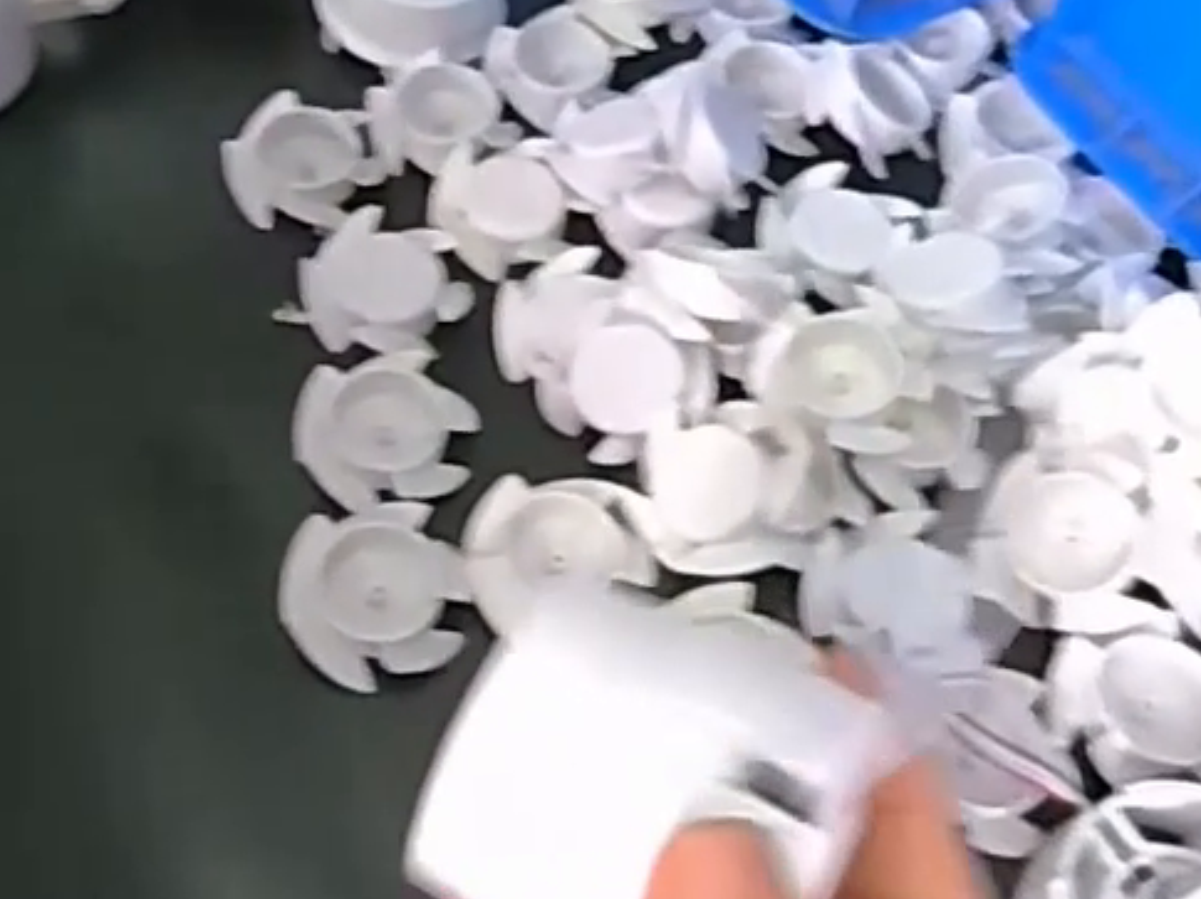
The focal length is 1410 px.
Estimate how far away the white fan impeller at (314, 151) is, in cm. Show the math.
Opposite edges: (221, 164), (387, 165)
Real size: about 4.5 cm
Size in pixels = sqrt((387 - 221)^2 + (165 - 164)^2) = 166 px
Depth = focal length * real size / size in pixels = 1410 * 4.5 / 166 = 38.2 cm
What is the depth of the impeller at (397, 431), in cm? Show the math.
Opposite edges: (291, 431), (478, 431)
Real size: about 4.5 cm
Size in pixels = 478 - 291 = 187 px
Depth = focal length * real size / size in pixels = 1410 * 4.5 / 187 = 33.9 cm
